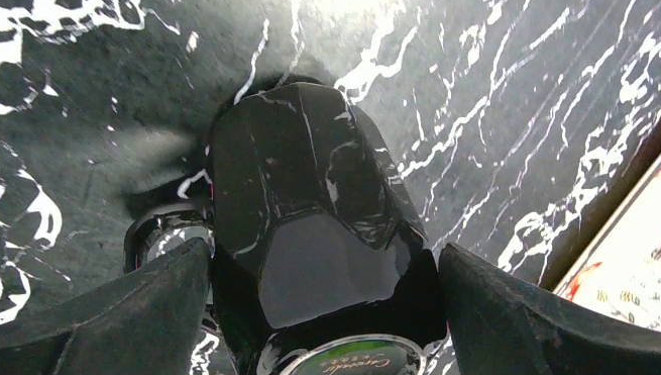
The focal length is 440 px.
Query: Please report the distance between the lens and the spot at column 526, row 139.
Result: 27.3 cm
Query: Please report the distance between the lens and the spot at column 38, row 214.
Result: 18.7 cm
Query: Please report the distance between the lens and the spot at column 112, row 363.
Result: 8.2 cm
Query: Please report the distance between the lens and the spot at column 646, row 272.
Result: 35.7 cm
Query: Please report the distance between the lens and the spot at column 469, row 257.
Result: 12.3 cm
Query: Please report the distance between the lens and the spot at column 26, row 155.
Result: 17.4 cm
